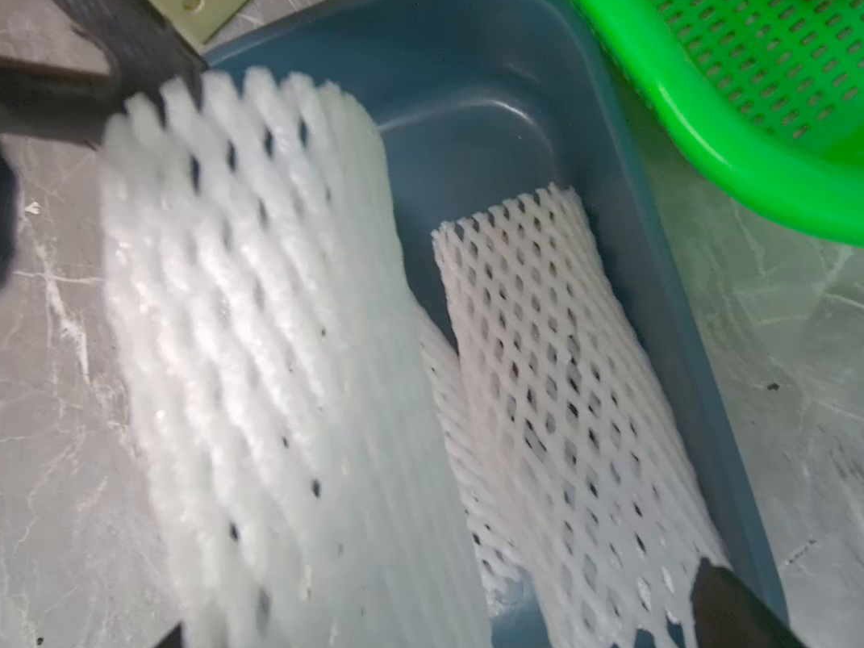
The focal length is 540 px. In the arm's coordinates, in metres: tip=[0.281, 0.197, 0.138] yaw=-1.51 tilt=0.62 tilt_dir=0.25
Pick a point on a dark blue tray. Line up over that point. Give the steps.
Dark blue tray: at (461, 49)
Where the gripper would land: (513, 501)
Gap right in the image ≈ -0.023 m
Gap up in the image ≈ 0.155 m
Image right, in the arm's axes = (cos(yaw), sin(yaw)) = (cos(-1.51), sin(-1.51)) = (0.061, -0.998)
Image up, in the arm's axes = (-sin(yaw), cos(yaw)) = (0.998, 0.061)
Move = gap right * image right + gap up * image up = -0.023 * (0.061, -0.998) + 0.155 * (0.998, 0.061) = (0.153, 0.032) m
Goal = tip + move = (0.281, 0.197) + (0.153, 0.032) = (0.434, 0.229) m
Length of the move = sqrt(0.153^2 + 0.032^2) = 0.156 m
Already lined up (within 0.02 m)? 0.156 >= 0.02, so no
